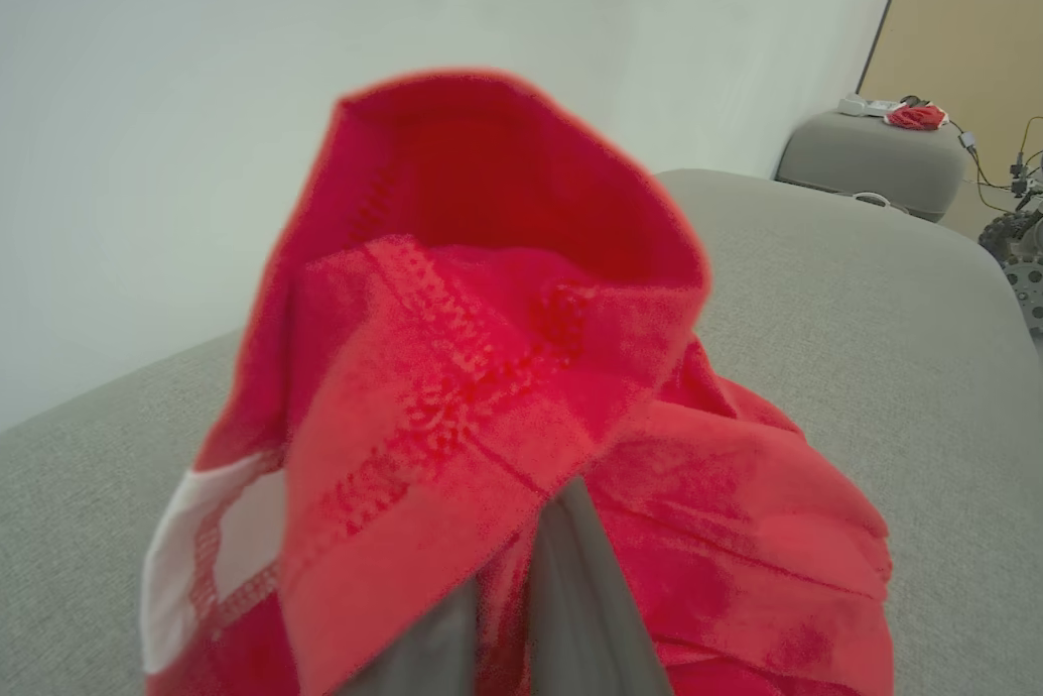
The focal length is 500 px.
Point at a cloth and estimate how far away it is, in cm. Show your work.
Pixel: (914, 117)
Edge pixels: (885, 117), (947, 117)
Size in pixels = 947 - 885 = 62 px
Real size ≈ 18.6 cm
Depth = focal length · real size / size in pixels = 500 · 18.6 / 62 = 150.0 cm
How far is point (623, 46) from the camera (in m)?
0.557
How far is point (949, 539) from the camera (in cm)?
21.0
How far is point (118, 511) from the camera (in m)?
0.176
